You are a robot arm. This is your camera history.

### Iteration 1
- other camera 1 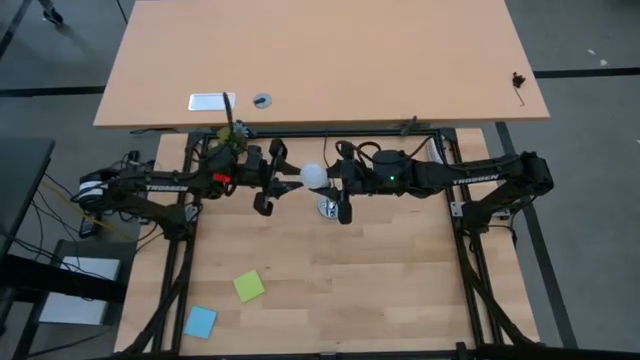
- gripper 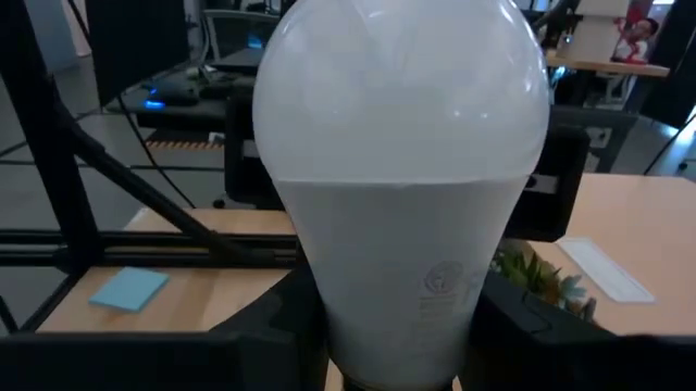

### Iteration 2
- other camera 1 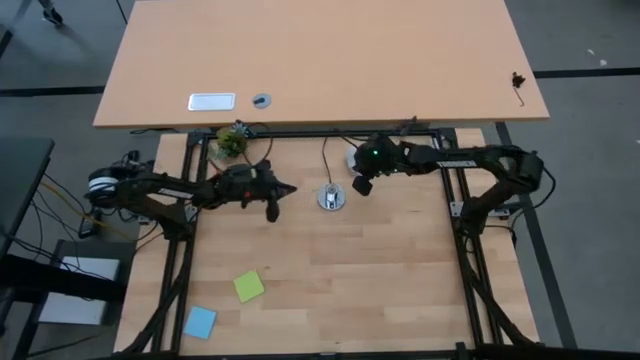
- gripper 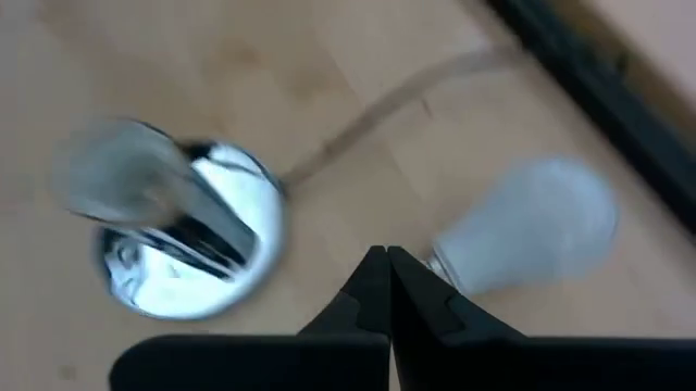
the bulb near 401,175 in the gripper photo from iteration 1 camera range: 0.056 m
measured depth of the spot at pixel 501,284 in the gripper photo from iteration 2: 0.160 m
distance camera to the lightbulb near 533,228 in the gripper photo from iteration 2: 0.146 m
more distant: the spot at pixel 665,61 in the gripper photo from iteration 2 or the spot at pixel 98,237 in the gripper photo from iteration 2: The spot at pixel 665,61 in the gripper photo from iteration 2
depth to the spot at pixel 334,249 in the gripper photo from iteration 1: 0.065 m
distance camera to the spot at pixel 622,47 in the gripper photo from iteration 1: 2.255 m
